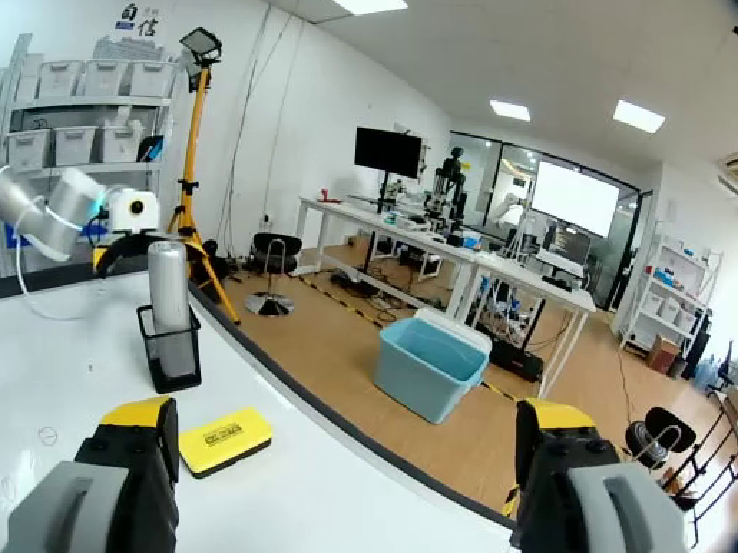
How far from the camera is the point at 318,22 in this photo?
2324mm

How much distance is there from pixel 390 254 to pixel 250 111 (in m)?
2.626

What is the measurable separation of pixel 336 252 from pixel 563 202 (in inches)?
106.63

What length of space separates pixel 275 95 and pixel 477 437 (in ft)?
10.418

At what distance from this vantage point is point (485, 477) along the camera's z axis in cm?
108.9

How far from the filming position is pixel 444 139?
17.533 feet

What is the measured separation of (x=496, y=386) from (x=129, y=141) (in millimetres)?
2800

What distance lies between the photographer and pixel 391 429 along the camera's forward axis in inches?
52.11

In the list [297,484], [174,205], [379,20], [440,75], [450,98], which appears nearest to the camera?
[297,484]

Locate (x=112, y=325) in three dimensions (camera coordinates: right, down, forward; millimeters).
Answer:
(-450, 90, 386)

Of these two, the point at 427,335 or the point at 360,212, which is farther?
the point at 360,212

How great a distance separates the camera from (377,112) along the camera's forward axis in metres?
3.672

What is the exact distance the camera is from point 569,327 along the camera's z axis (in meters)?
1.769

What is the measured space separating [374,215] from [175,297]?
2112 mm

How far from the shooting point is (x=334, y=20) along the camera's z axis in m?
2.328

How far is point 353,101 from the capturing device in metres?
3.263

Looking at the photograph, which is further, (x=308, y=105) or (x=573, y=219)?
(x=308, y=105)

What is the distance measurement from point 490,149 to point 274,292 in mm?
4836

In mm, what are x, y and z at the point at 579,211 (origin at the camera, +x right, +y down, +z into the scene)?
(1405, -422, 1614)

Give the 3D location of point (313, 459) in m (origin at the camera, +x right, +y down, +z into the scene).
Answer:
(-0.061, 0.213, 0.301)

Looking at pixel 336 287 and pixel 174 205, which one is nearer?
pixel 174 205

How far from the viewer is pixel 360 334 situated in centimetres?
207.1

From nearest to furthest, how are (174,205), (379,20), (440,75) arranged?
(174,205)
(379,20)
(440,75)
